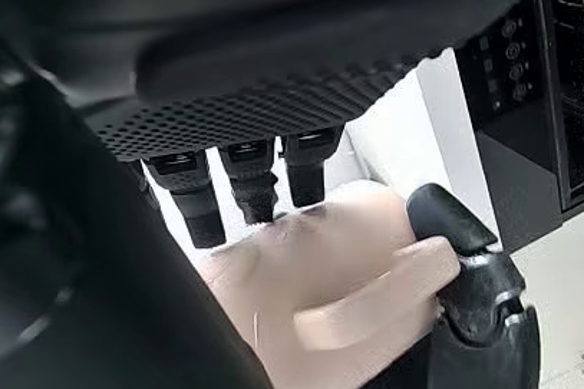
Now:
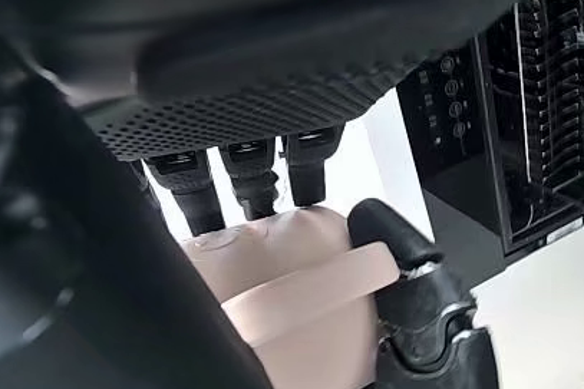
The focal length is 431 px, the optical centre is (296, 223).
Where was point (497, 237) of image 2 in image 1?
[555, 189]
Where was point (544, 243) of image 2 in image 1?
out of view
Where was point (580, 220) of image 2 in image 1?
out of view
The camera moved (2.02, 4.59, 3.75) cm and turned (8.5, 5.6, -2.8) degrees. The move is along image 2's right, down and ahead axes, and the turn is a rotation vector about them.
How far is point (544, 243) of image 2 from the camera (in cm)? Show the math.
In image 1: out of view, so can't triangulate
Estimated depth ~ 54.9 cm
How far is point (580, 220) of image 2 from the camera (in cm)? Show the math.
In image 1: out of view, so can't triangulate
Estimated depth ~ 53.9 cm
